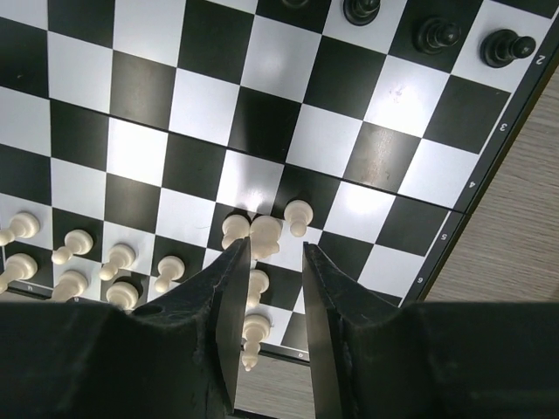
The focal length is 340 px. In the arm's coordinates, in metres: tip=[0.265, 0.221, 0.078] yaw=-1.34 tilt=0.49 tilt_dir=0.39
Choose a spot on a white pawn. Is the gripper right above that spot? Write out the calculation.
White pawn: at (79, 242)
Going straight down, the gripper lands at: (282, 211)
Error right in the image ≈ -0.121 m
Error up in the image ≈ -0.023 m
Image right, in the arm's axes = (cos(yaw), sin(yaw)) = (cos(-1.34), sin(-1.34)) = (0.229, -0.973)
Image up, in the arm's axes = (-sin(yaw), cos(yaw)) = (0.973, 0.229)
Move = error right × image right + error up × image up = -0.121 × (0.229, -0.973) + (-0.023) × (0.973, 0.229) = (-0.050, 0.112) m
Goal = tip + move = (0.265, 0.221) + (-0.050, 0.112) = (0.215, 0.333) m
Length of the move = √((-0.050)² + 0.112²) = 0.123 m
Lined up (within 0.02 m)? 0.123 ≥ 0.02, so no
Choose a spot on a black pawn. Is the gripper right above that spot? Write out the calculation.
Black pawn: at (503, 47)
Going straight down, the gripper lands at: (282, 211)
Error right in the image ≈ 0.093 m
Error up in the image ≈ 0.083 m
Image right, in the arm's axes = (cos(yaw), sin(yaw)) = (cos(-1.34), sin(-1.34)) = (0.229, -0.973)
Image up, in the arm's axes = (-sin(yaw), cos(yaw)) = (0.973, 0.229)
Move = error right × image right + error up × image up = 0.093 × (0.229, -0.973) + 0.083 × (0.973, 0.229) = (0.102, -0.071) m
Goal = tip + move = (0.265, 0.221) + (0.102, -0.071) = (0.367, 0.150) m
Length of the move = √(0.102² + (-0.071)²) = 0.124 m
Lined up (within 0.02 m)? 0.124 ≥ 0.02, so no
